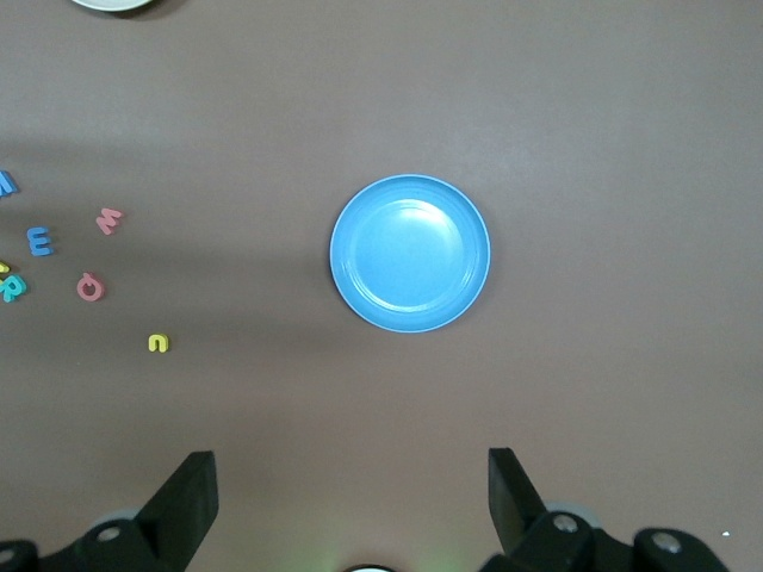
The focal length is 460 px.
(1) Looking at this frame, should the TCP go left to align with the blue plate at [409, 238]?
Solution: No.
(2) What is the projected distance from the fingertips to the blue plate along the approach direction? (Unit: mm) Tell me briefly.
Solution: 431 millimetres ahead.
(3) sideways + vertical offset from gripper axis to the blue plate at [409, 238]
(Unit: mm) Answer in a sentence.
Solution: It's 47 millimetres to the right and 72 millimetres up.
